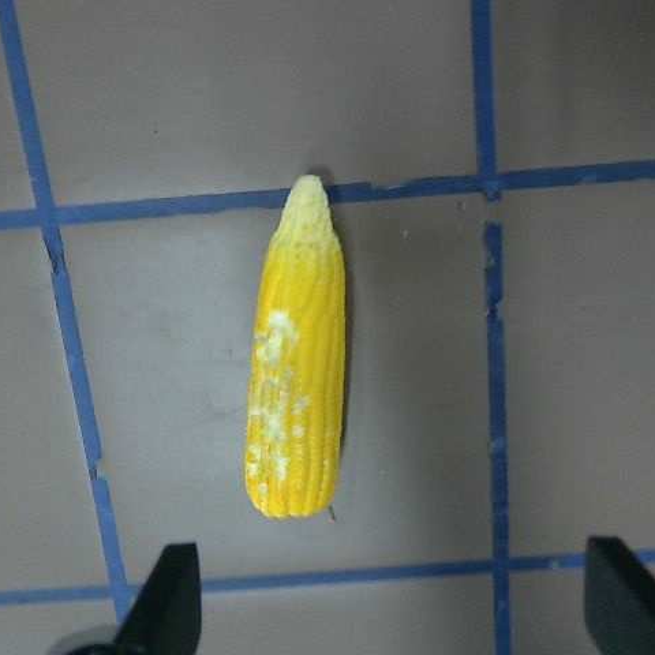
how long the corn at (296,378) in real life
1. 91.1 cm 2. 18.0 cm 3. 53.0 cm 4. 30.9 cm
2

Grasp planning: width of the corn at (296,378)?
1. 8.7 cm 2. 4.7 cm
2

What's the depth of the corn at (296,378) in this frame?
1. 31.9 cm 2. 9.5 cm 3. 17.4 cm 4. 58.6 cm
1

